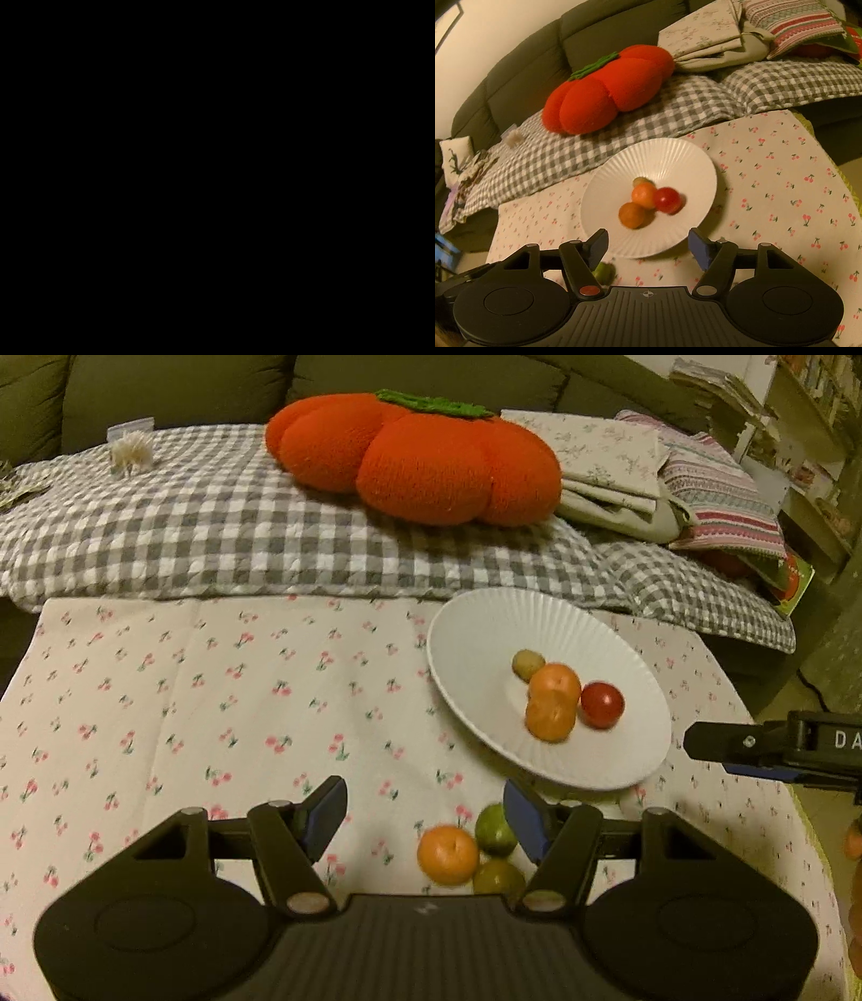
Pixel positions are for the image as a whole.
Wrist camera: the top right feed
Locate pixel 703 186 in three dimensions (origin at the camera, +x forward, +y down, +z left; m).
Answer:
(0.258, 0.002, -0.074)

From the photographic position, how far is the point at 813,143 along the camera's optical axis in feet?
0.782

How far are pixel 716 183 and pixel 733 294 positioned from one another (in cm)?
20.1

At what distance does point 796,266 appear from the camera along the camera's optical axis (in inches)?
2.36

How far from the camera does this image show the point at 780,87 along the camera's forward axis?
1.048 feet

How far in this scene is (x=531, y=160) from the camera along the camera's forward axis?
461 millimetres

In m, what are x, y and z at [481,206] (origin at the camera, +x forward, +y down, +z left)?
(0.523, 0.077, 0.599)

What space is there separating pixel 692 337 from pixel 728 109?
1.260 feet

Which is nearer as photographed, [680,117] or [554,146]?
[680,117]

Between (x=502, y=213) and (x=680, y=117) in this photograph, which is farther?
(x=502, y=213)

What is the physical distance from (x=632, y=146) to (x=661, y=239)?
0.188 m

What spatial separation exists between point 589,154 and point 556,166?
0.309 feet

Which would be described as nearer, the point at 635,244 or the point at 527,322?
the point at 527,322

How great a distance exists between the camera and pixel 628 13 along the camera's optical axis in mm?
588

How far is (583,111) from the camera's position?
35.8 cm

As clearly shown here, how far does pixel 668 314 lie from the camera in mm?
47

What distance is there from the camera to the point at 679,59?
1.535 feet
